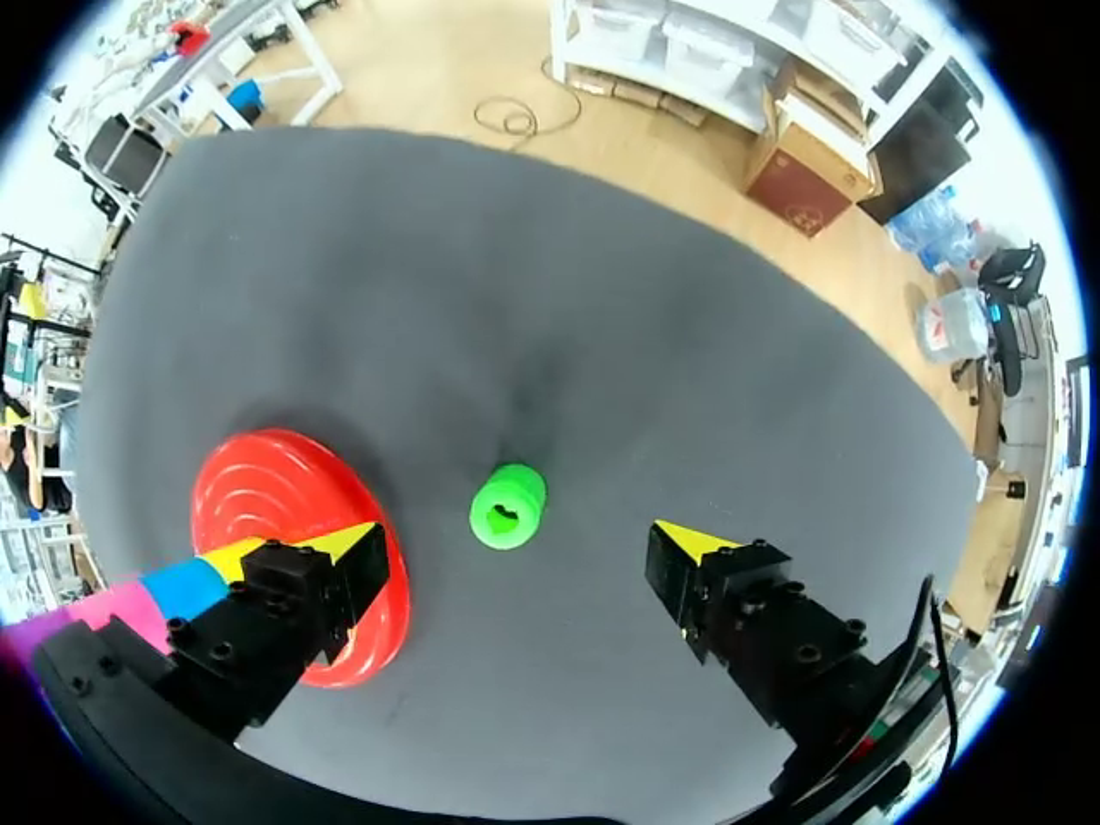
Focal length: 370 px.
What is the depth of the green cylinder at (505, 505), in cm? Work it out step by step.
Real size ~ 2.5 cm
Edge pixels: (474, 495), (539, 517)
Size in pixels = sqrt((539 - 474)**2 + (517 - 495)**2) = 69 px
Distance from the camera = focal length * real size / size in pixels = 370 * 2.5 / 69 = 13.4 cm
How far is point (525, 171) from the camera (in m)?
0.185
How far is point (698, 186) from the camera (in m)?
0.954
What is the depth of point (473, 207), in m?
0.185
